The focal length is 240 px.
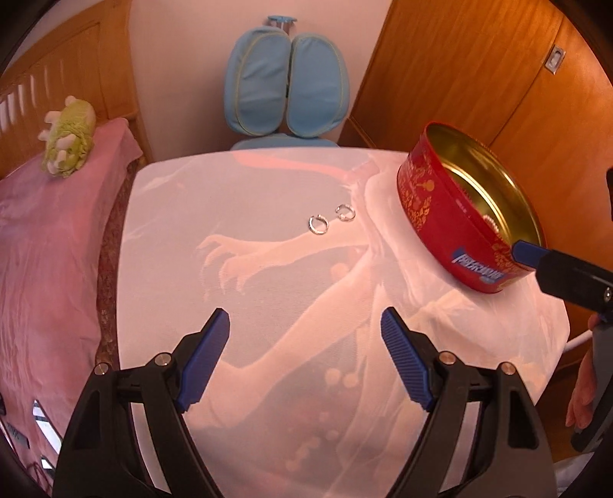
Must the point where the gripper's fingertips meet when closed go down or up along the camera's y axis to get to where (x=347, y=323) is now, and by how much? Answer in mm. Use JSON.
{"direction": "down", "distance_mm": 28}

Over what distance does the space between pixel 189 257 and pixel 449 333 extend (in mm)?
275

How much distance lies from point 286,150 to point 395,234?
0.577 ft

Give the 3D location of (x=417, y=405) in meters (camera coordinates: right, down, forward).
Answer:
(0.105, 0.143, 0.164)

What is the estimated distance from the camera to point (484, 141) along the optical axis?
0.496 m

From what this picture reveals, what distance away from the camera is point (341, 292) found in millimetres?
209

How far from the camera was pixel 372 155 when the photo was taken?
32.6 centimetres

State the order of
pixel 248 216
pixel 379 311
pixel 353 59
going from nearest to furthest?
pixel 379 311 → pixel 248 216 → pixel 353 59

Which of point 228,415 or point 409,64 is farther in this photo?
point 409,64

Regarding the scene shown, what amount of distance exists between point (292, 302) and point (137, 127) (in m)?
1.013

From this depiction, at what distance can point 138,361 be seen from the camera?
0.465 ft

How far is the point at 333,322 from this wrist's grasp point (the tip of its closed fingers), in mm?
73

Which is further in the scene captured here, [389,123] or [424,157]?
[389,123]

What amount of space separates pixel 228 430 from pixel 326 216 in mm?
224

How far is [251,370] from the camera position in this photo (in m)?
0.162

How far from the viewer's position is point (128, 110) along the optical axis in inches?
24.12

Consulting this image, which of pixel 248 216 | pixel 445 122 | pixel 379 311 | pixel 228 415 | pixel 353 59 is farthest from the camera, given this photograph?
pixel 353 59

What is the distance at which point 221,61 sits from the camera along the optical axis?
69.0 cm

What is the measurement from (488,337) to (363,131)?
1.130m

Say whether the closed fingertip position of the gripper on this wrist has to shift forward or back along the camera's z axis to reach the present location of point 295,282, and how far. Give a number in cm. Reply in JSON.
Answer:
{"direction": "forward", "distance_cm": 7.5}

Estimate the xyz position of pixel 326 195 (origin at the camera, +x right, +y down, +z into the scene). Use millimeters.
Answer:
(26, -64, 264)

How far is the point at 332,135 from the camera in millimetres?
1264

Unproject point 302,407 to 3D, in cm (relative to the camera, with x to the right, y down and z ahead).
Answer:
(-0.1, 12.2, 15.3)

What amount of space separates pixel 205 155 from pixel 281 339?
23.5 cm

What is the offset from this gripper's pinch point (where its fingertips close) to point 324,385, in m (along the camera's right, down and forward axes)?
(0.016, 0.073, 0.035)

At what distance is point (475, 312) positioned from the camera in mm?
226

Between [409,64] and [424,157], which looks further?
[409,64]
